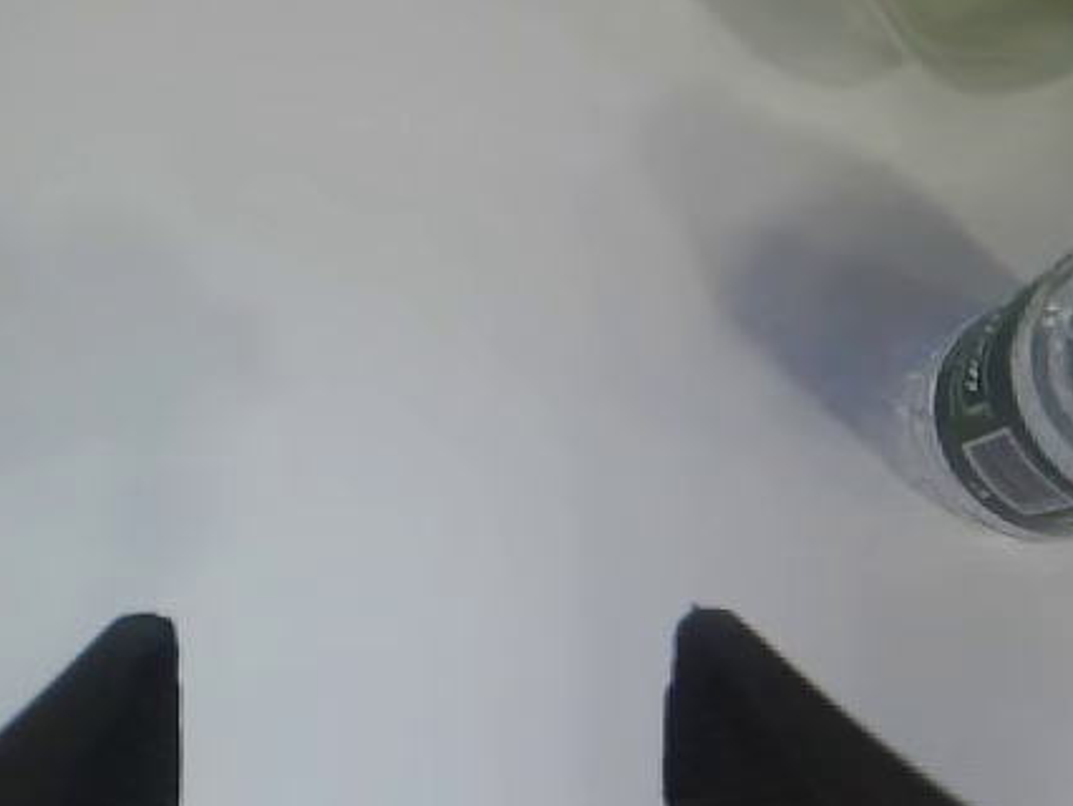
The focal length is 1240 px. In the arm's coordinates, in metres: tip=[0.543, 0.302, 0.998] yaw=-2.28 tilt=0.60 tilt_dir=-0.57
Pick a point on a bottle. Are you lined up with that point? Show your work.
Bottle: pixel (1056, 421)
Spot straight below the gripper: (485, 677)
Gap right in the image ≈ 0.115 m
Gap up in the image ≈ 0.051 m
Image right, in the arm's axes = (cos(yaw), sin(yaw)) = (cos(-2.28), sin(-2.28)) = (-0.651, -0.759)
Image up, in the arm's axes = (-sin(yaw), cos(yaw)) = (0.759, -0.651)
Move = gap right × image right + gap up × image up = 0.115 × (-0.651, -0.759) + 0.051 × (0.759, -0.651) = (-0.036, -0.120) m
New position = tip + move = (0.543, 0.302) + (-0.036, -0.120) = (0.507, 0.182) m
Distance to move = √((-0.036)² + (-0.120)²) = 0.125 m
Lined up (within 0.02 m)? 0.125 ≥ 0.02, so no
